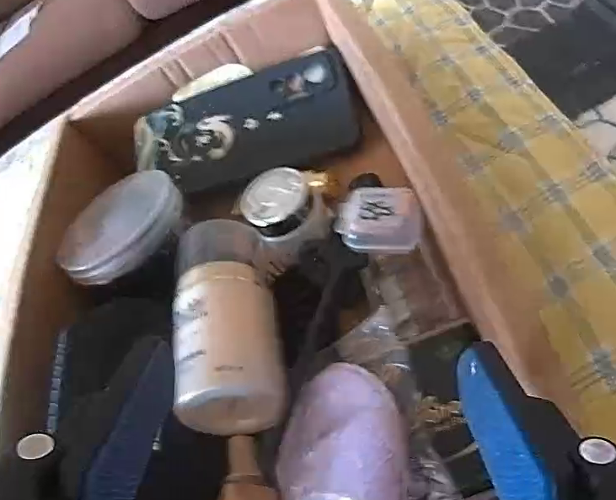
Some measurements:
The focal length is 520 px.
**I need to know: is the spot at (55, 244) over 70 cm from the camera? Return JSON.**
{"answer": false}

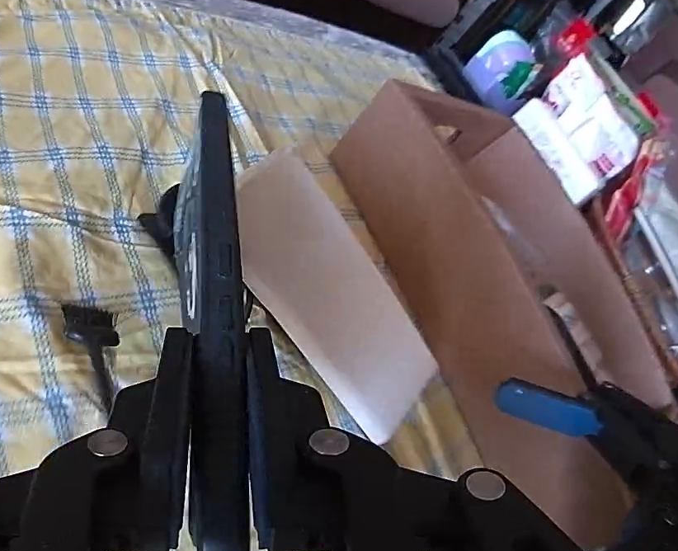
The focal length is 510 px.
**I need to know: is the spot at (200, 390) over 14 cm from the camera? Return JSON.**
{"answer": false}

